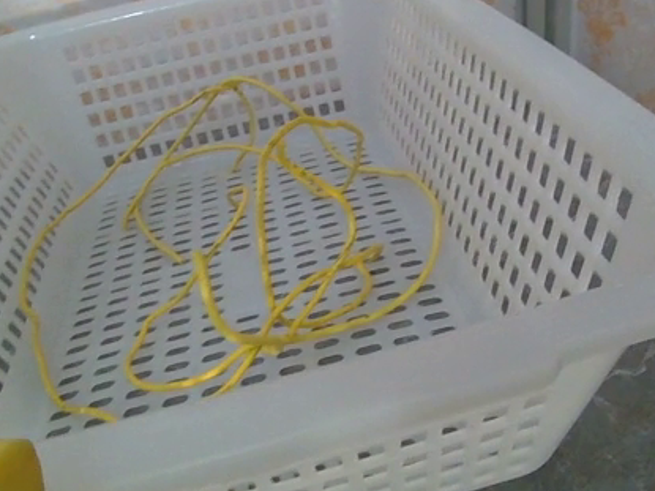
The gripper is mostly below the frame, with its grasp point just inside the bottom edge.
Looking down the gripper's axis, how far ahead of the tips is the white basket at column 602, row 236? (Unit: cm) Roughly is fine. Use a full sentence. The remaining forward travel before the fingers are even with the white basket is 9 cm.
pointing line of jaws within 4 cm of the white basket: No.
